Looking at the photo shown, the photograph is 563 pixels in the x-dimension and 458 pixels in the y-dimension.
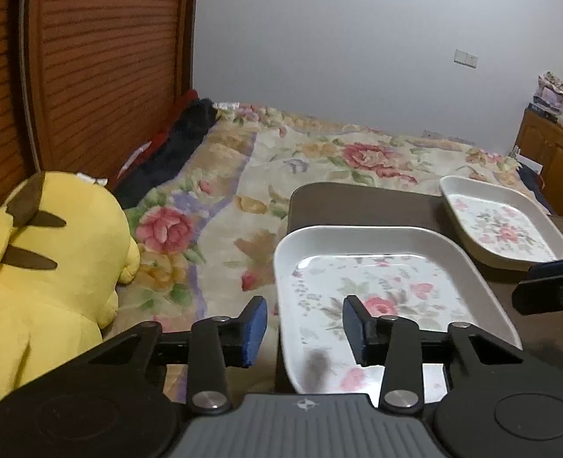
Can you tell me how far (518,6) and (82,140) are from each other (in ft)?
7.708

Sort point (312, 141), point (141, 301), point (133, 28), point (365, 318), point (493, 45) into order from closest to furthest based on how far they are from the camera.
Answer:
point (365, 318) < point (141, 301) < point (133, 28) < point (312, 141) < point (493, 45)

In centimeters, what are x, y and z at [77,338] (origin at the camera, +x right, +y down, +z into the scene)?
(-24.9, 13.0, 32.2)

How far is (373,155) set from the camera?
1.068m

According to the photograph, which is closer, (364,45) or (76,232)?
(76,232)

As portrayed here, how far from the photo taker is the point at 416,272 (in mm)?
219

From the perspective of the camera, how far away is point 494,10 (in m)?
1.335

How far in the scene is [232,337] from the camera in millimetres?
96

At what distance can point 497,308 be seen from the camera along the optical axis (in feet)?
0.559

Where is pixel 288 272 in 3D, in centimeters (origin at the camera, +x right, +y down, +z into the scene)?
(0.4, 2.8, 21.2)

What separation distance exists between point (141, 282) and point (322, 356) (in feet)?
1.326

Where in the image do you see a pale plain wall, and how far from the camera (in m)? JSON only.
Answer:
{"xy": [348, 34], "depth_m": 1.599}

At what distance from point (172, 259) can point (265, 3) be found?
166.3 centimetres

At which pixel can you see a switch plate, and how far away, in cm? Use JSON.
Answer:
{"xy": [465, 58], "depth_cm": 156.4}

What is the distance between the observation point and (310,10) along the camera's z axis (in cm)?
153.8

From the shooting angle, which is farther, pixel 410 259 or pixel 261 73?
pixel 261 73

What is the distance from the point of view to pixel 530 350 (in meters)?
0.165

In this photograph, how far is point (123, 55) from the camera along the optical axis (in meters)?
0.621

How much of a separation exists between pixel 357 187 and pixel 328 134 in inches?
35.64

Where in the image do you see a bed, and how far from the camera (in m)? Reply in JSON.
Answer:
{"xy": [305, 161], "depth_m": 0.956}
